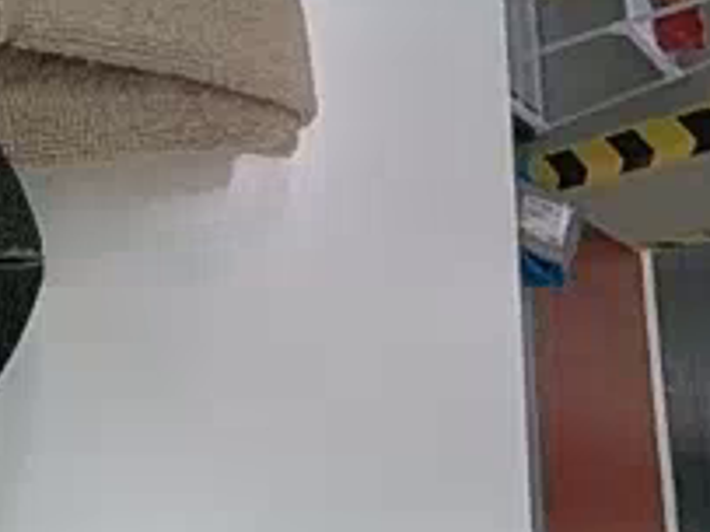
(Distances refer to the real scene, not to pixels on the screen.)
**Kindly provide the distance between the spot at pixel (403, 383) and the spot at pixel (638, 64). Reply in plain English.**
The spot at pixel (403, 383) and the spot at pixel (638, 64) are 203.0 cm apart.

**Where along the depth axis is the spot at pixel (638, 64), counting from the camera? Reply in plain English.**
In camera coordinates, the spot at pixel (638, 64) has a depth of 214.2 cm.

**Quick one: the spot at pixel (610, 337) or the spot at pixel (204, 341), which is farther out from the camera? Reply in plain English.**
Comparing the spot at pixel (610, 337) and the spot at pixel (204, 341), the more distant object is the spot at pixel (610, 337).

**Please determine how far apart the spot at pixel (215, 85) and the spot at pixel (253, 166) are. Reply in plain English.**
The 3D distance between the spot at pixel (215, 85) and the spot at pixel (253, 166) comes to 5.4 cm.

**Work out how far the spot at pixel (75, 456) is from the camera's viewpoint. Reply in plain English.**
The range from the camera to the spot at pixel (75, 456) is 22.8 cm.

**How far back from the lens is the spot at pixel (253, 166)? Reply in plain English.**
The depth of the spot at pixel (253, 166) is 30.8 cm.

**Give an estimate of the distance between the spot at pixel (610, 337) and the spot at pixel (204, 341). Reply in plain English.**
The distance from the spot at pixel (610, 337) to the spot at pixel (204, 341) is 251.8 cm.

